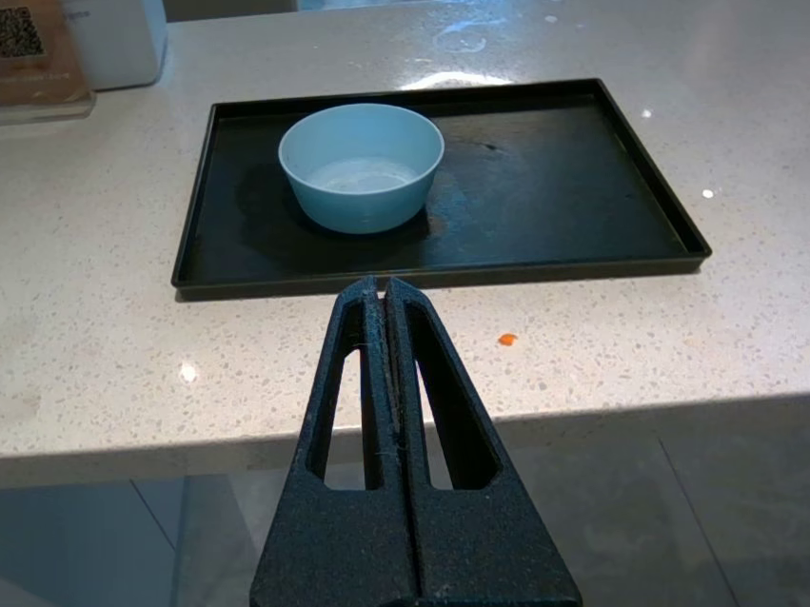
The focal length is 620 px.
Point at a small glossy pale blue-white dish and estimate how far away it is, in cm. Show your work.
Location: (359, 153)
Edge pixels: (283, 168), (436, 168)
Span in pixels = 436 - 283 = 153 px
Actual span ~ 11.5 cm
Depth = focal length * actual span / span in pixels = 620 * 11.5 / 153 = 46.6 cm
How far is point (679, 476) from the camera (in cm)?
116.3
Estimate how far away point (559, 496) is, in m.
1.16
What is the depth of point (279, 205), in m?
0.48
